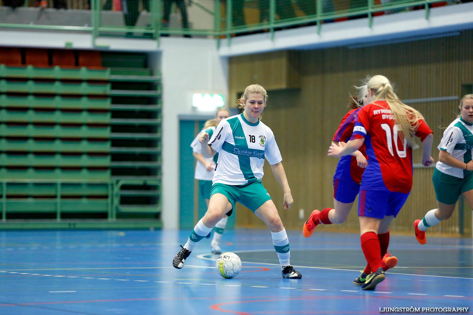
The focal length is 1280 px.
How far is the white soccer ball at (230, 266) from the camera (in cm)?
1289.1
